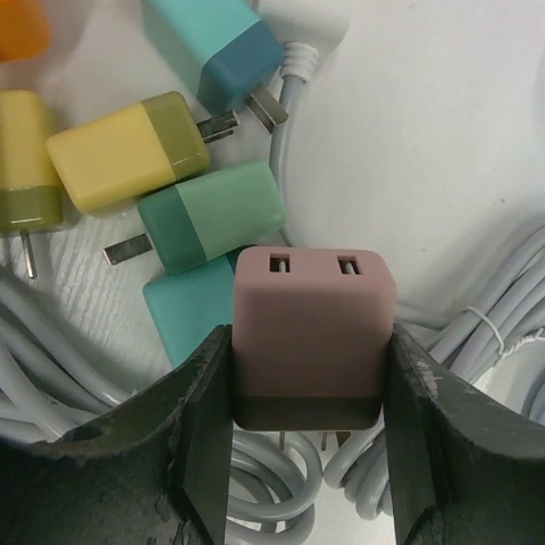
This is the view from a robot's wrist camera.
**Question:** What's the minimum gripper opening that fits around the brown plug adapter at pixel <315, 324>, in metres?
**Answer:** 0.038 metres

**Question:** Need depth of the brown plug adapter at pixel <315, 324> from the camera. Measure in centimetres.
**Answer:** 11.8 centimetres

